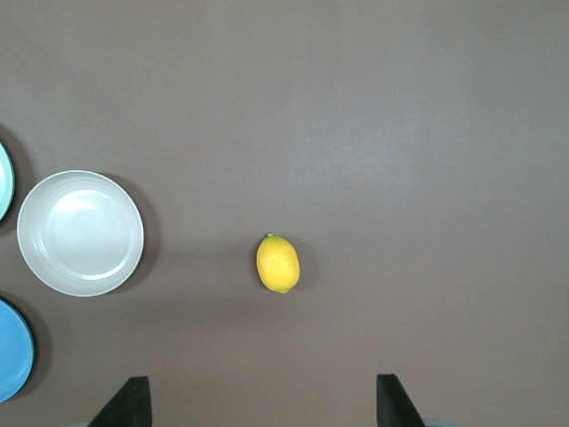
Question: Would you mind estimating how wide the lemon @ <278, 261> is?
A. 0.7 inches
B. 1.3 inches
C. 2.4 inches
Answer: C. 2.4 inches

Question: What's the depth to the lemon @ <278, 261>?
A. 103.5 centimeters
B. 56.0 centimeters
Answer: B. 56.0 centimeters

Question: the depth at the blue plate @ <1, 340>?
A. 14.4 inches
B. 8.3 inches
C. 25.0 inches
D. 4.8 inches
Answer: C. 25.0 inches

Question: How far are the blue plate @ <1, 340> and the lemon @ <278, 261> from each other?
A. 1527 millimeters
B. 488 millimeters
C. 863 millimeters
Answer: B. 488 millimeters

